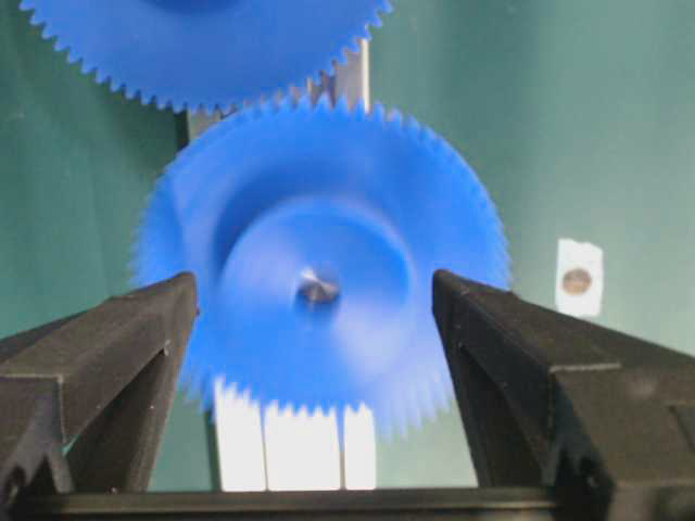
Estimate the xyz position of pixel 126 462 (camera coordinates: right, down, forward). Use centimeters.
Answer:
(-3.8, 3.8, 12.7)

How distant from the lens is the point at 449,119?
258 millimetres

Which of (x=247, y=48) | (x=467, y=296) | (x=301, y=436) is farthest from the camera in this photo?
(x=301, y=436)

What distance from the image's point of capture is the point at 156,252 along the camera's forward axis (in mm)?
186

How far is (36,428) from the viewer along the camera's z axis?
92 mm

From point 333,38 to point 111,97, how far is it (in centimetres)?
10.0

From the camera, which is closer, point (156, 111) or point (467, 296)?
point (467, 296)

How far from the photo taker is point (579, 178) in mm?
263

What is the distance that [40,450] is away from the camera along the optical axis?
0.09 meters

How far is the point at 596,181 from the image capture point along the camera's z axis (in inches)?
10.38

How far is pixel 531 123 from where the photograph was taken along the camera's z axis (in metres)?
0.26

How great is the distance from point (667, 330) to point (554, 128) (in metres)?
0.10

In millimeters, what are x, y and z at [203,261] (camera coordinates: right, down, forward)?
(-35, 1, 185)

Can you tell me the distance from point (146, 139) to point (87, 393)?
172mm

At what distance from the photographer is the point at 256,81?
20.8cm

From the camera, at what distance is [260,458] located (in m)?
0.29

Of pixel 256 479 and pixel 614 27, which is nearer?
pixel 614 27

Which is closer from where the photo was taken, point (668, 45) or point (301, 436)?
point (668, 45)

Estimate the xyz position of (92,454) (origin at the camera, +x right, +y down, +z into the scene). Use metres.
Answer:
(-0.045, 0.037, 0.128)

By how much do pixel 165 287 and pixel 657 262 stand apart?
0.677ft

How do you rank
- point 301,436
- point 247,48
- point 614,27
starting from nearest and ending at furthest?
point 247,48, point 614,27, point 301,436

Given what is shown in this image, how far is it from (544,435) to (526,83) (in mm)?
184

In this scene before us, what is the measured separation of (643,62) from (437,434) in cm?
17.0
